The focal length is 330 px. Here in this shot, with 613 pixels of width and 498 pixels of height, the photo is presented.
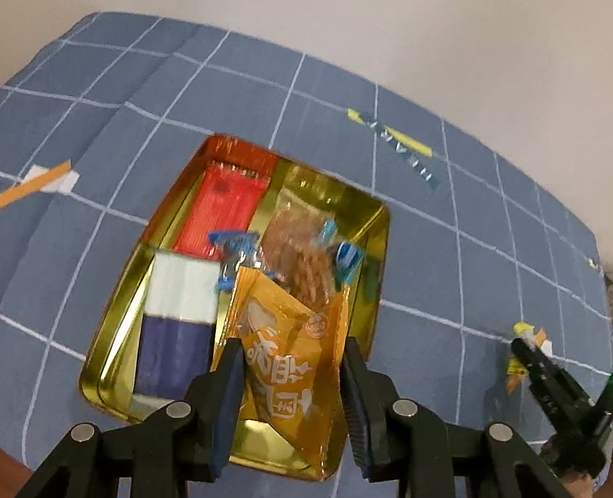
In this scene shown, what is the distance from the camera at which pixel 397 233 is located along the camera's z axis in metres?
0.348

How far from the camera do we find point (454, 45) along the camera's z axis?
387mm

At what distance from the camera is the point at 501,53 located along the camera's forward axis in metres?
0.370

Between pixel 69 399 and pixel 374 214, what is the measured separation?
0.304 m

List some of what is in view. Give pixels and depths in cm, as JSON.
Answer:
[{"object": "gold-lined tin", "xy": [108, 328], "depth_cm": 18.4}, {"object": "red packet", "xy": [225, 211], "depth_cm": 27.3}, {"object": "orange snack packet", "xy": [288, 359], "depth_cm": 10.7}]

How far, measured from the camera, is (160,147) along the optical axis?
0.982 ft

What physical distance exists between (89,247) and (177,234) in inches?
3.15

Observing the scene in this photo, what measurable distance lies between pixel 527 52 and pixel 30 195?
2.182 feet

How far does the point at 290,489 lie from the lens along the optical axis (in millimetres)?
203

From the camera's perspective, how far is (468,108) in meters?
0.473

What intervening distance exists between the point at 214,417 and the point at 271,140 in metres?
0.322

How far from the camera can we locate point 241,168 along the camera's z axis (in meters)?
0.298

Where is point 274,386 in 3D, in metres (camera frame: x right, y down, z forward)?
(-0.011, 0.048, 0.108)

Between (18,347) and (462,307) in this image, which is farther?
(462,307)

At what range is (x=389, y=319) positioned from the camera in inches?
11.71

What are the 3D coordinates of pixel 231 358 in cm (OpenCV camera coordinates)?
(-2.4, 3.5, 9.9)

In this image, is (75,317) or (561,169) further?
(561,169)

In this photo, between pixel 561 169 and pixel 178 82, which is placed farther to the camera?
pixel 561 169
